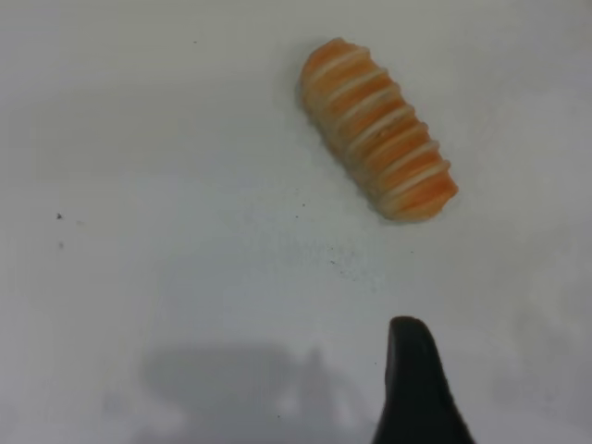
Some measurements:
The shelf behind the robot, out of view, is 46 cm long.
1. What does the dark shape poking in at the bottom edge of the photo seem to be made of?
Black plastic or rubber
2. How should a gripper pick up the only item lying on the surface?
Grip it gently across its narrow middle so that it isn't squashed.
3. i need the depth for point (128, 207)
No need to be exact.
approximately 0.40 meters
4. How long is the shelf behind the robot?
46 cm
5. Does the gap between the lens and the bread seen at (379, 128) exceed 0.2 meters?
yes
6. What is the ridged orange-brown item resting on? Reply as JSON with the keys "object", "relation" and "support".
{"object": "ridged orange-brown item", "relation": "on", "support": "pale flat surface"}
